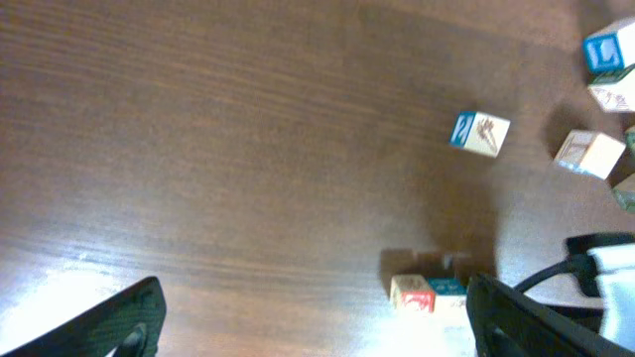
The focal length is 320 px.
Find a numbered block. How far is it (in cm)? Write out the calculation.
Location: (479, 133)
Endpoints: (455, 125), (503, 140)
Span in pixels = sqrt((503 - 455)^2 + (140 - 125)^2) = 50 px
Physical span: about 4.0 cm
Depth = focal length * physical span / span in pixels = 320 * 4.0 / 50 = 25.6 cm
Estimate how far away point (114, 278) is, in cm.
30.1
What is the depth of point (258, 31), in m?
0.264
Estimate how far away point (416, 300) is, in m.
0.288
